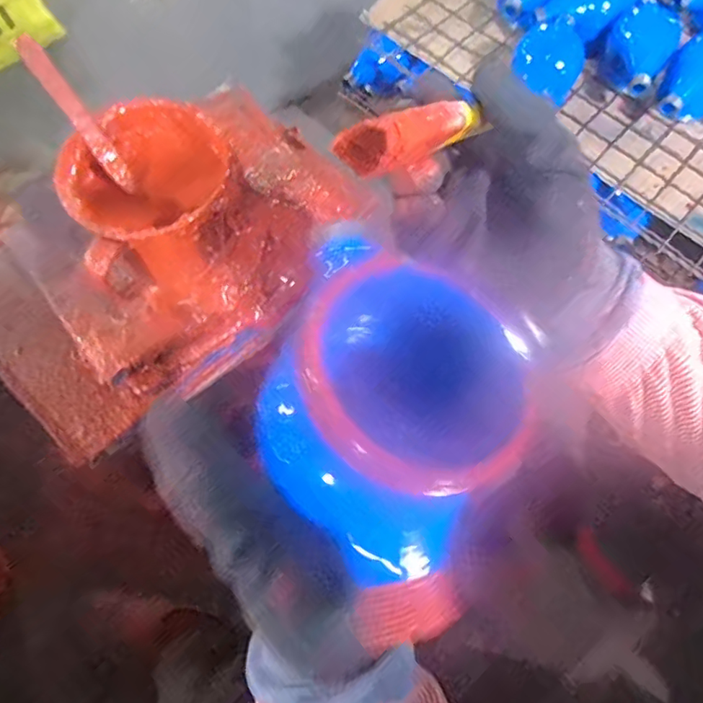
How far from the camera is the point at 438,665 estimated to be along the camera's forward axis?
64.5 cm

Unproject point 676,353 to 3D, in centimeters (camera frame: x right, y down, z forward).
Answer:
(16.7, 0.1, 26.4)

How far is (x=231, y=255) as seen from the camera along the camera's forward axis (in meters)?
0.461

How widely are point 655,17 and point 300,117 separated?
552 millimetres

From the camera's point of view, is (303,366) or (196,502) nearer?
(303,366)

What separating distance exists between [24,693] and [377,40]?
951 mm

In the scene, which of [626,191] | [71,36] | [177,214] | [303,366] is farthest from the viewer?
[71,36]

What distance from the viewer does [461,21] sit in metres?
0.729

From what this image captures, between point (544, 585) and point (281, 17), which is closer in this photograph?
point (544, 585)

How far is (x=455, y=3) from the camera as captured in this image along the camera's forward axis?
2.419 feet

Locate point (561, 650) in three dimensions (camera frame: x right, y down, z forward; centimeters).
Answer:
(26.5, 37.8, 66.0)

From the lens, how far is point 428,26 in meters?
0.723

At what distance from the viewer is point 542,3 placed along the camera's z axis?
2.191ft

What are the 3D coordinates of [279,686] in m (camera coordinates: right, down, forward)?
(-0.027, 0.125, 0.199)

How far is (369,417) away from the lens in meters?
0.151

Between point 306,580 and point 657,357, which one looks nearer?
point 306,580

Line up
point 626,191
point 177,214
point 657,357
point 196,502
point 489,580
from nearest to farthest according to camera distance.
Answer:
point 196,502 → point 657,357 → point 177,214 → point 626,191 → point 489,580

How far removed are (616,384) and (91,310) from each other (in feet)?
1.407

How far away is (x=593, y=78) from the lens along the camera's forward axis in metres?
0.706

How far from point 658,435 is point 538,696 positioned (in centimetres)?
52.1

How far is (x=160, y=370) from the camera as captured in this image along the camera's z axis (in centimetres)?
47.8

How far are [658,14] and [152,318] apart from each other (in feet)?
2.310

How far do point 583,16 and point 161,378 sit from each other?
0.681m
